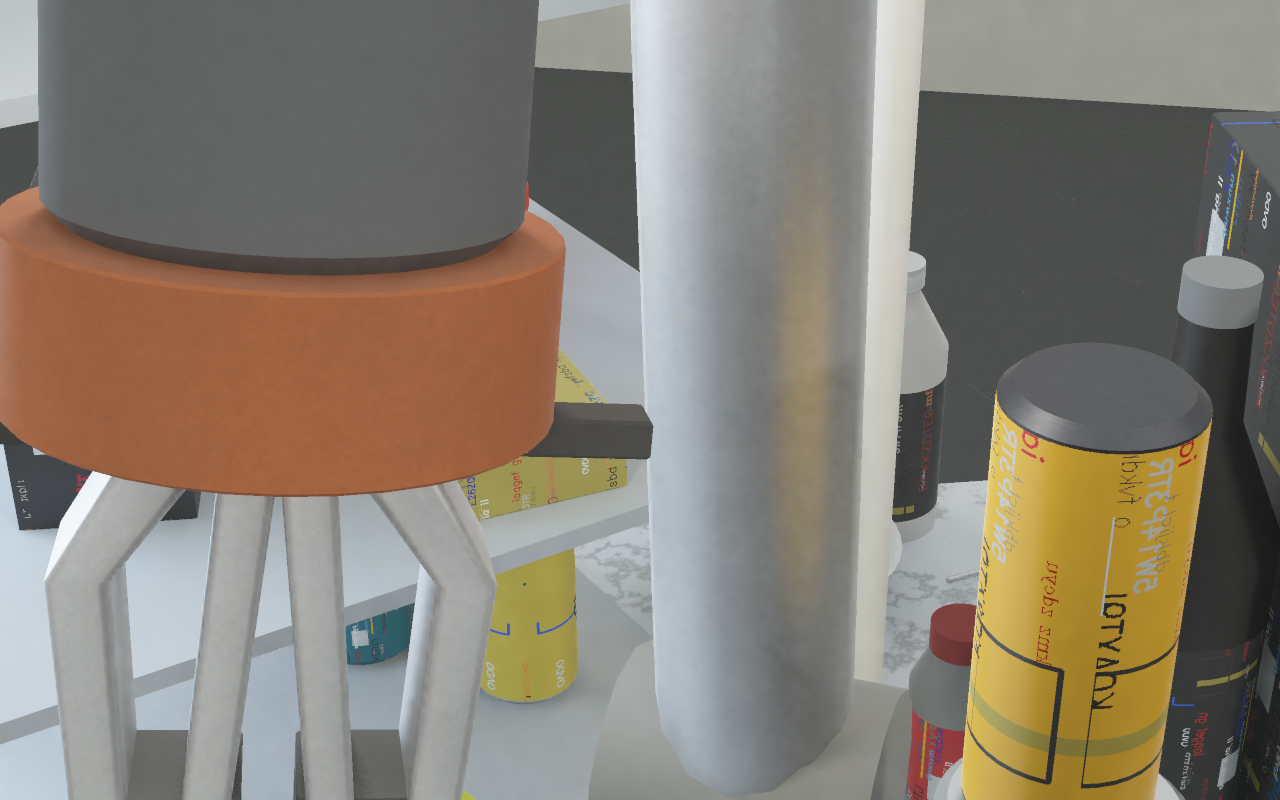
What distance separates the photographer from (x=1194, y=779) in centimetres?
82.9

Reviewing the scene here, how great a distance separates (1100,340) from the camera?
3023mm

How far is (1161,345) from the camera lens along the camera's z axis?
3007 mm

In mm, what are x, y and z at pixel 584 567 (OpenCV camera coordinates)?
(-32, 95, 1124)

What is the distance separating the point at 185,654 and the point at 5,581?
0.088 m

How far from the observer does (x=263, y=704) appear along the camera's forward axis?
100.2 cm

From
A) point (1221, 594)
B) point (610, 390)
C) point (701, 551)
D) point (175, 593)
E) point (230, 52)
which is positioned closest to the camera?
point (230, 52)

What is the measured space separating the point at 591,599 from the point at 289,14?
85.8cm

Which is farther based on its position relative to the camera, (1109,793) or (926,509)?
(926,509)

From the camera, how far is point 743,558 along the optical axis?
57.6 cm

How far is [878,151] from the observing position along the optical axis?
2.470 feet

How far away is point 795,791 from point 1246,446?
0.884ft

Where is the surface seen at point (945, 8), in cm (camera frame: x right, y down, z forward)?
(60.3, -77.3, 390.8)

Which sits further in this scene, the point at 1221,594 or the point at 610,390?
the point at 610,390

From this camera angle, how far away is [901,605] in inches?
42.86

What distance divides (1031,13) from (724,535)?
11.422 ft

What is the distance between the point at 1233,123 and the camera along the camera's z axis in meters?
0.877
